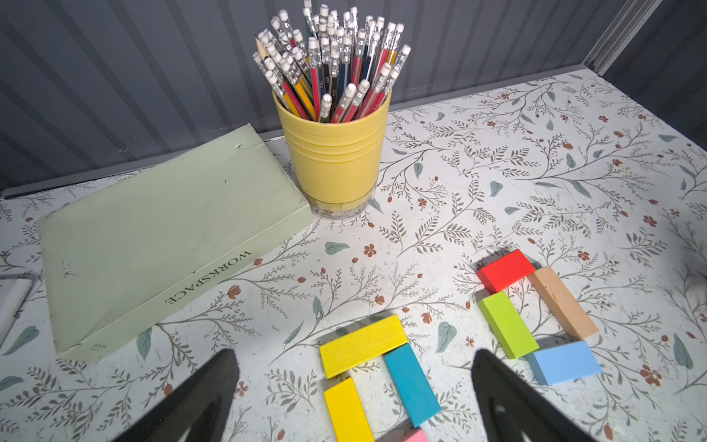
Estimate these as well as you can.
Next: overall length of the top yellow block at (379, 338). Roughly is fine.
About 88 millimetres.
